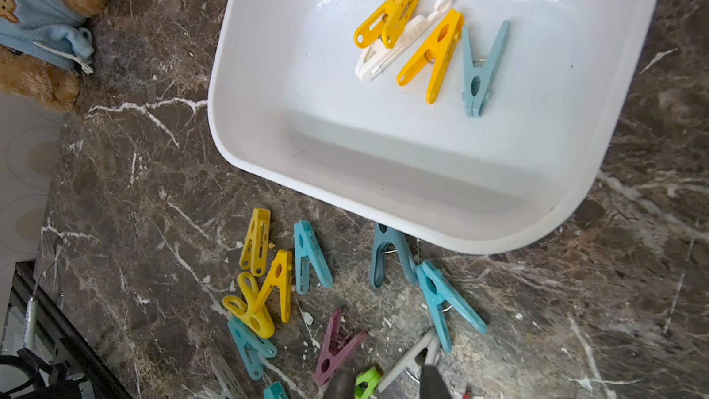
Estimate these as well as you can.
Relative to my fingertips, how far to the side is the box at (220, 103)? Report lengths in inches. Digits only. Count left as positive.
4.8
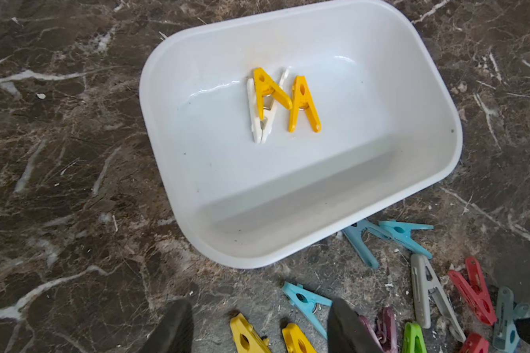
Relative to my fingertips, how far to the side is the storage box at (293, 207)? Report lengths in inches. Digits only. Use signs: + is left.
-1.2
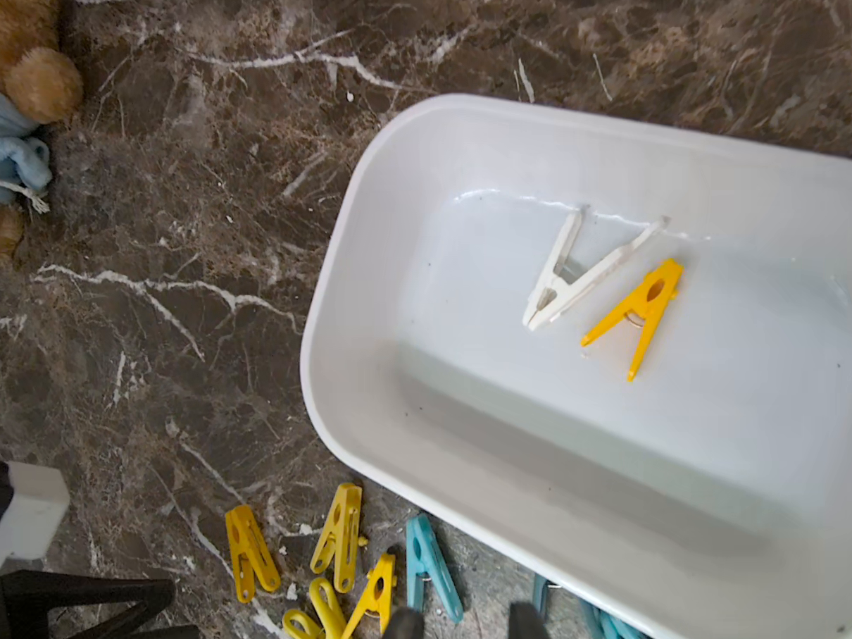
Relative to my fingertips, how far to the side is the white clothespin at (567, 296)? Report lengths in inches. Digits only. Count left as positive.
-2.0
